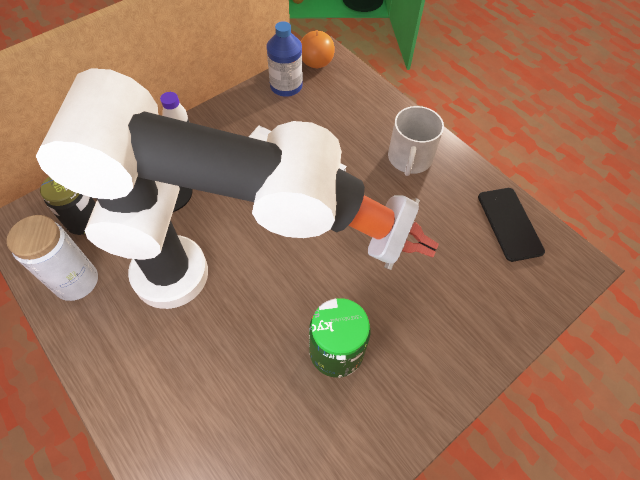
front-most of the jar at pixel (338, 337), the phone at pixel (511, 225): jar
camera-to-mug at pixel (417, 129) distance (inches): 37.2
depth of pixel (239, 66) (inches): 49.4
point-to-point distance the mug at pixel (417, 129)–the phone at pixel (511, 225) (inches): 10.1
